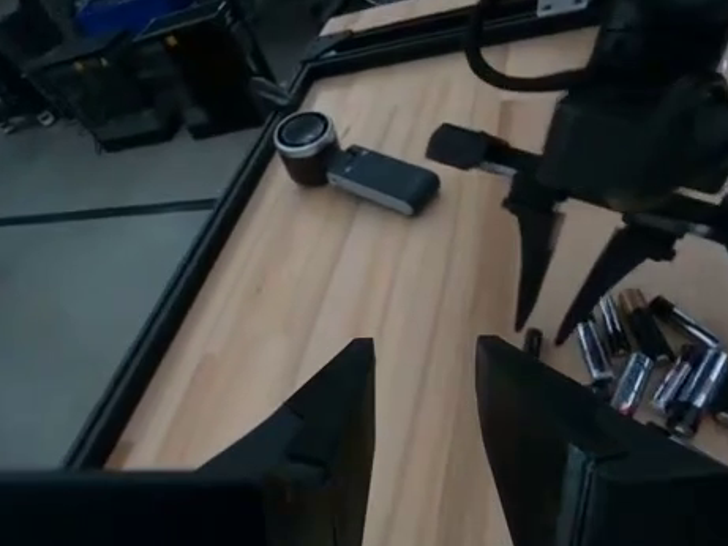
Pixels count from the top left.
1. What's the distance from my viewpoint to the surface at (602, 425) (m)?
0.07 meters.
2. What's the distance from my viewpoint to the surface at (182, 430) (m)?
0.36 meters.
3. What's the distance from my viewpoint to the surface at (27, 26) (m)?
3.15 meters.
